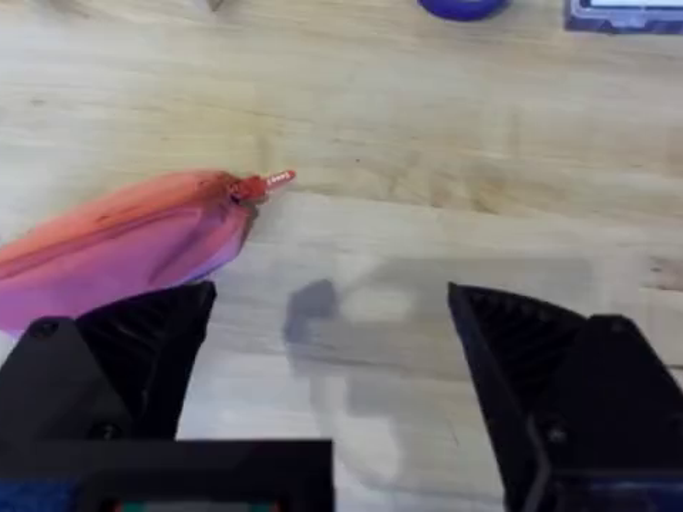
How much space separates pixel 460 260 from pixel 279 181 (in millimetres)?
163

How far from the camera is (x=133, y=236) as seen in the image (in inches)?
14.06

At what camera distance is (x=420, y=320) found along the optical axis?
421 millimetres

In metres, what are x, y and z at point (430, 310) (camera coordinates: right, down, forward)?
(0.071, 0.044, 0.422)

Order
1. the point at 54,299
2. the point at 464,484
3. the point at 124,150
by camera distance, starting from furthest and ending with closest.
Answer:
the point at 124,150
the point at 464,484
the point at 54,299

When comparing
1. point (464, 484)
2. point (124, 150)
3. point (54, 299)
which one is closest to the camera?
point (54, 299)

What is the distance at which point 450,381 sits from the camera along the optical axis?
41.6 cm

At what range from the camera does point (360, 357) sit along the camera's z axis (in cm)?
42.0

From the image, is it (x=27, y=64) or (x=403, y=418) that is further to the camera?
(x=27, y=64)

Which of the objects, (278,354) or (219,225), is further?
(278,354)

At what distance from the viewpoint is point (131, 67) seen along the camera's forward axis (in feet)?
1.477

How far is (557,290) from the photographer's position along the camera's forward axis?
1.375ft

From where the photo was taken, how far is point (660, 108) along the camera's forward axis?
1.410 ft

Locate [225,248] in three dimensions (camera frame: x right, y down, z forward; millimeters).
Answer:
(-91, -6, 405)

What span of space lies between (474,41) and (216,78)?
22.2 centimetres

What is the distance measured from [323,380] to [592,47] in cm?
35.4

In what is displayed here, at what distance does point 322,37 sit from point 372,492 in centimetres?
37.9

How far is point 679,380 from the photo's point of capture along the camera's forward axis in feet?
1.350

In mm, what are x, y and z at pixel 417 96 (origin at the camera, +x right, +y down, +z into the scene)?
(64, -135, 439)

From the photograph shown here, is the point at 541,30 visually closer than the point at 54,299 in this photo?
No

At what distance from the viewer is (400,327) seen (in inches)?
16.58

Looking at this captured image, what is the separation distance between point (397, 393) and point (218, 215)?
19.7 centimetres

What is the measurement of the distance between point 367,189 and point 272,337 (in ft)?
0.476
